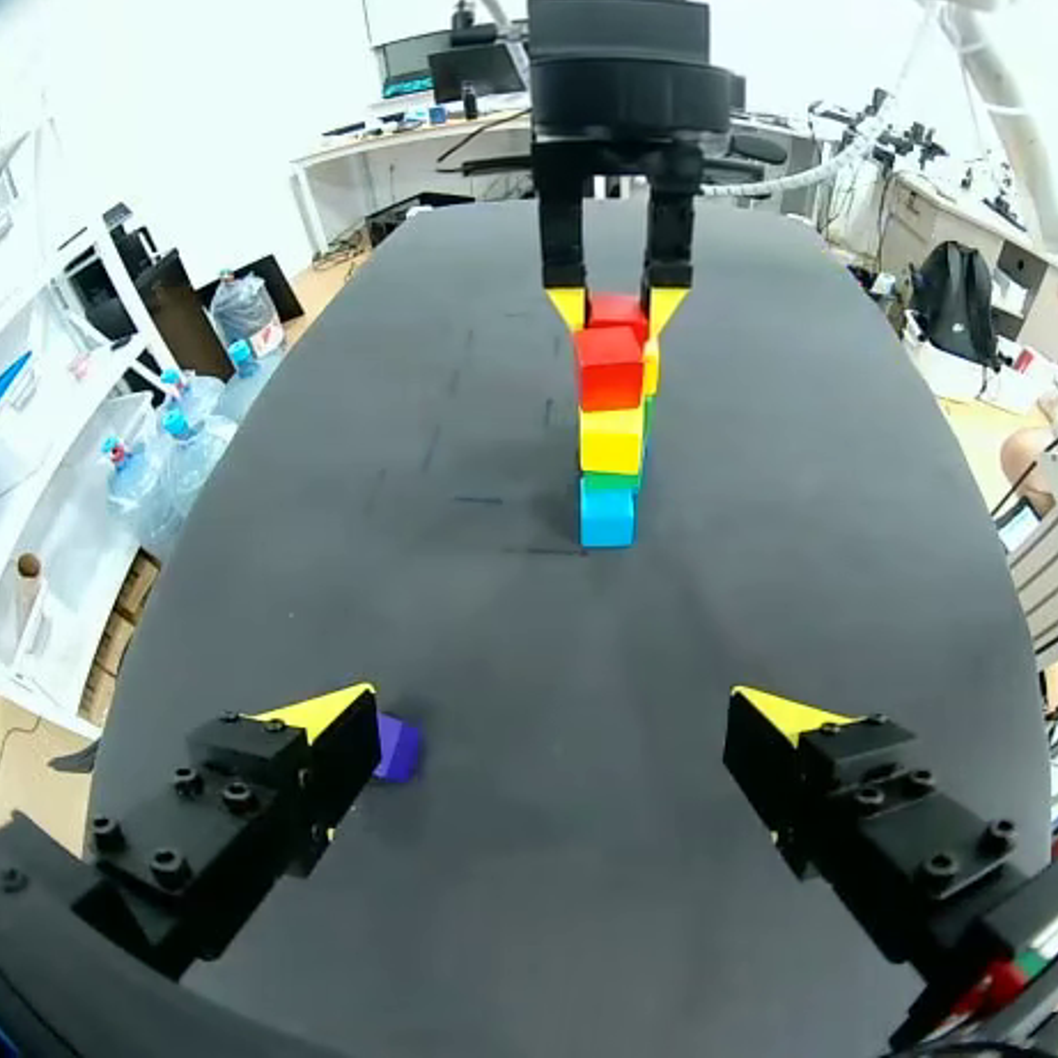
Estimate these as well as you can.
> To put the purple cube seen at (398, 737) on the opposite side of the yellow cube seen at (611, 437) in the camera's view, should it be moved left or right? Return JSON.
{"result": "right"}
> If the camera image is displayed rotated a half-turn, which side, left or right, would the blue cube seen at (607, 508) be on relative to the purple cube seen at (398, 737)? Return JSON.
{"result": "left"}
> Viewing this photo on a small screen that starts at the top and scrolls down, which of the purple cube seen at (398, 737) or the blue cube seen at (607, 508) comes into view first? Return JSON.
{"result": "the blue cube"}
